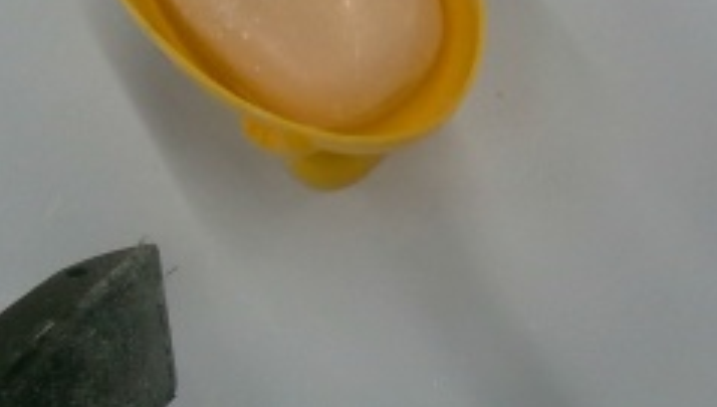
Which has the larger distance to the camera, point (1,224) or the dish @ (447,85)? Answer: Point (1,224)
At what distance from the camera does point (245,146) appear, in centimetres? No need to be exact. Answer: 20 centimetres
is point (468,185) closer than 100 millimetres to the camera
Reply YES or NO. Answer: NO
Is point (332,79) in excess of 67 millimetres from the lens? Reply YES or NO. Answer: YES
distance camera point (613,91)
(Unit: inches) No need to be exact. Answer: 8 inches
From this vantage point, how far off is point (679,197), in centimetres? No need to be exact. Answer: 18 centimetres
